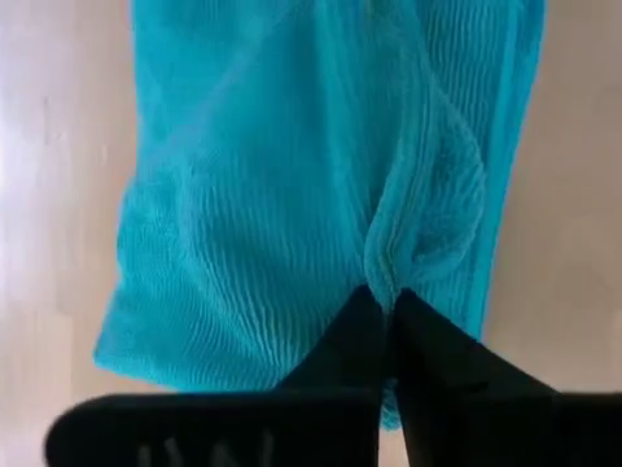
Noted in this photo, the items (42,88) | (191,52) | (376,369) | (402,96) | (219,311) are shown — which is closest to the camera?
(376,369)

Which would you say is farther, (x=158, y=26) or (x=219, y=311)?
(x=158, y=26)

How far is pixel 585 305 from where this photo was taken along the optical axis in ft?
0.402

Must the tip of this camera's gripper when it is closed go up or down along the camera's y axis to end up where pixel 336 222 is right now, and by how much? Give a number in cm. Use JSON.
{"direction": "up", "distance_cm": 2.3}

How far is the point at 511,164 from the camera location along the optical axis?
127 millimetres

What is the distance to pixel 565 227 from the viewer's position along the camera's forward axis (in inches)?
4.84

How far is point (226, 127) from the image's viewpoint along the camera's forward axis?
0.130m

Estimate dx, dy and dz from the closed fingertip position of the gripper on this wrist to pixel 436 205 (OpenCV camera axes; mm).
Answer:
(14, -28, 2)

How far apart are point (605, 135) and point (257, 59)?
0.347 feet

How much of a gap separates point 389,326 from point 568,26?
10.5 centimetres

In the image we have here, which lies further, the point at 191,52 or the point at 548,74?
the point at 191,52

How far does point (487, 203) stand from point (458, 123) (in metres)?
0.027

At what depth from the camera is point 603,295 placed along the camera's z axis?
120 mm

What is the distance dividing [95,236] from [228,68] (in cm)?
11.2

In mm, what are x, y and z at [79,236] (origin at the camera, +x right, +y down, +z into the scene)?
(-110, 2, 209)

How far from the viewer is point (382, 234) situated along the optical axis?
0.106 metres

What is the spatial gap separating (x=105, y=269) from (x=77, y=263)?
1.8 centimetres

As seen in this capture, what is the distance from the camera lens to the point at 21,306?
9.11 inches

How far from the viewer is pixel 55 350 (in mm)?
224

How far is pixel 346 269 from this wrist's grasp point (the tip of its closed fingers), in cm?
1.6

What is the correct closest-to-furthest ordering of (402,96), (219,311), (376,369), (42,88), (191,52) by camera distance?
(376,369) < (402,96) < (219,311) < (191,52) < (42,88)

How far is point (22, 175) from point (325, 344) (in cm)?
21.3

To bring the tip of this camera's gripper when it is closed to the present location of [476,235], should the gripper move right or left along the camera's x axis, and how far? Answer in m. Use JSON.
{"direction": "right", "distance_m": 0.029}

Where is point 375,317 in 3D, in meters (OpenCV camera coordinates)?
(0.013, 0.017, 0.084)

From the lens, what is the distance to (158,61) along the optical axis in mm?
158

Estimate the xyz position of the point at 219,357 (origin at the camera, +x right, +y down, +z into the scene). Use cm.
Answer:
(-2.8, 3.8, 13.2)

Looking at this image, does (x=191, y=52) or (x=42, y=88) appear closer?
(x=191, y=52)
